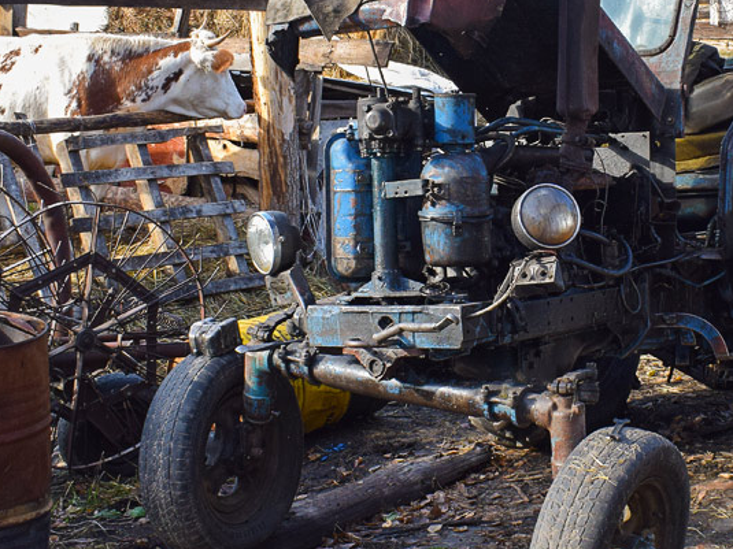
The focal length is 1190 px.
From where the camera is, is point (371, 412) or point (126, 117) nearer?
point (371, 412)

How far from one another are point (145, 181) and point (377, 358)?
176 inches

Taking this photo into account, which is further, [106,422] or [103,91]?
[103,91]

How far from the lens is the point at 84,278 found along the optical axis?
5217 millimetres

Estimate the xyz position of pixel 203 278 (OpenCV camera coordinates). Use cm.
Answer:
(-100, 2, 769)

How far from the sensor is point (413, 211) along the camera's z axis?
3.90m

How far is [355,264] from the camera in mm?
3889

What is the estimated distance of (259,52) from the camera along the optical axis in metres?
7.52

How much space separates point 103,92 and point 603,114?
5163 millimetres

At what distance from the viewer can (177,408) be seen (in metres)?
4.09

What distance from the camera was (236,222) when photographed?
27.9 feet

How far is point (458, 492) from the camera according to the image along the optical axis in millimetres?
4914

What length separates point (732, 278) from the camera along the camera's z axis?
15.5 ft

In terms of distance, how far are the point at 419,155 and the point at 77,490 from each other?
7.25 feet

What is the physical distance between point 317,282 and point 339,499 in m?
3.55

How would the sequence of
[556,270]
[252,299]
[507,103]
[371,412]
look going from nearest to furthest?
[556,270] → [507,103] → [371,412] → [252,299]

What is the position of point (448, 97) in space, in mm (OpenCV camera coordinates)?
(260, -564, 3770)

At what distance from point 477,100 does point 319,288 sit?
3638 mm

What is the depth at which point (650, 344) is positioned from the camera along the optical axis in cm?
448

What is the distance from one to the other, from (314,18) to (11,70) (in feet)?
20.2

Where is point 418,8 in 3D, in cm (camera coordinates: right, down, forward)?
(14, -75, 332)

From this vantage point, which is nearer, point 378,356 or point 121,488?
point 378,356

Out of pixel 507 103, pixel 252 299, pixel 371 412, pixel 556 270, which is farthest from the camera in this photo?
pixel 252 299
